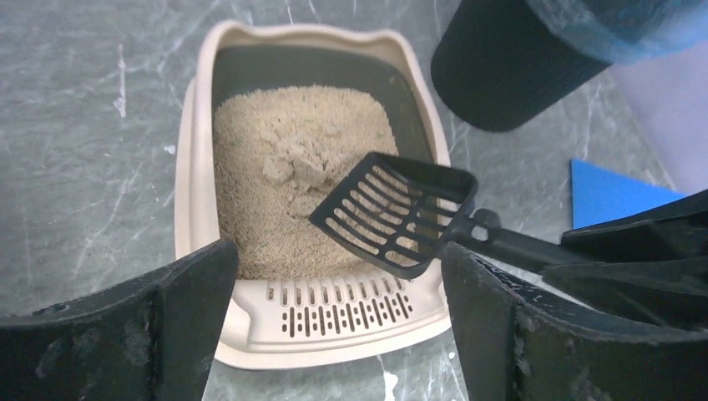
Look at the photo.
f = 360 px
[request] How deep is the black slotted scoop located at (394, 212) relative to the fingertips, in the gripper's pointing direction, in cm?
[reply] About 10.4 cm.
[request] How far left or right of the fingertips is the black slotted scoop, in cm?
[reply] Right by 4.0 cm.
